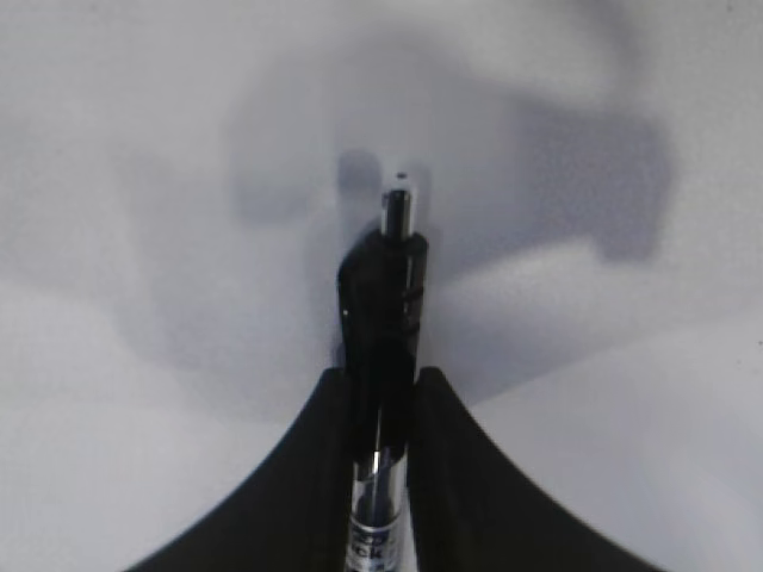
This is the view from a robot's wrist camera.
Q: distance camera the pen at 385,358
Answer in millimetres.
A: I'd say 108 mm.
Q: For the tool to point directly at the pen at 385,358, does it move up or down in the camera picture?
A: The answer is up.
